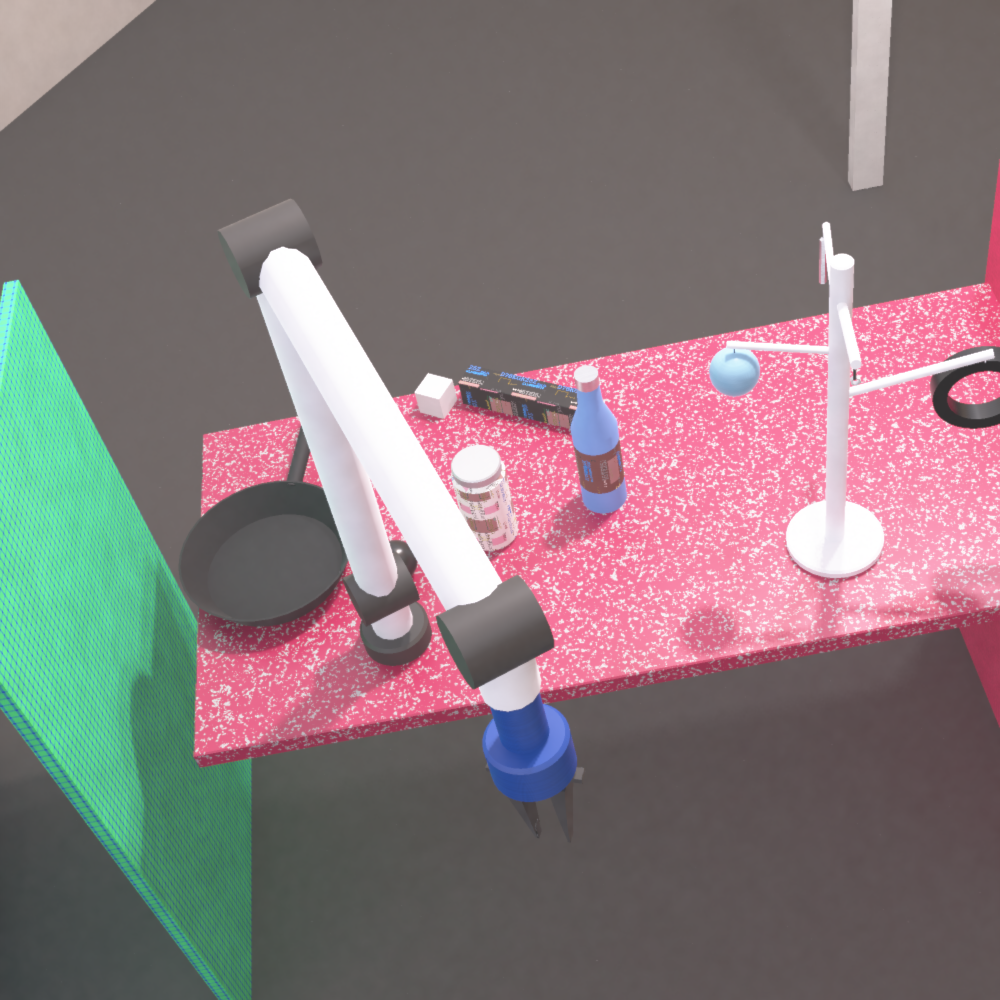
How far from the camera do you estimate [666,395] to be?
2079 millimetres

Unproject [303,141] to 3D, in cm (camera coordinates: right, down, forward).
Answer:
(-53.7, -97.9, 400.3)

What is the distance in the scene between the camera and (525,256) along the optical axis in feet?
11.607

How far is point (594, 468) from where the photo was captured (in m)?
1.888

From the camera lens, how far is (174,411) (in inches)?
132.65

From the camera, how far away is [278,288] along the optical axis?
4.238 feet

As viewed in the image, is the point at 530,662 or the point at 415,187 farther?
the point at 415,187

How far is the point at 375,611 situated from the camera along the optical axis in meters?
1.763

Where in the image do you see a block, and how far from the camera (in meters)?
(436,396), 2.091 meters

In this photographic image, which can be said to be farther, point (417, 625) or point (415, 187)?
point (415, 187)

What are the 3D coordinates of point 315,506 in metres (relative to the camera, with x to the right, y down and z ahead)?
(-0.254, 0.009, 2.016)

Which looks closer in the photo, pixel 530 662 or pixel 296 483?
pixel 530 662

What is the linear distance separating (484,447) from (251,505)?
0.369m

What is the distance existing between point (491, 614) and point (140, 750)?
109.0 centimetres

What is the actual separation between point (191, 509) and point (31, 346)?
123.5 cm

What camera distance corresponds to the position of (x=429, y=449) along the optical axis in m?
2.082

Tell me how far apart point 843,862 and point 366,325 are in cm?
170.5

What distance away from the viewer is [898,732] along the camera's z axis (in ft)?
8.342

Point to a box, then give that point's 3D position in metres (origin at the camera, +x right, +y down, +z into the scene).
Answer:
[518, 396], at (0.026, -0.146, 2.062)
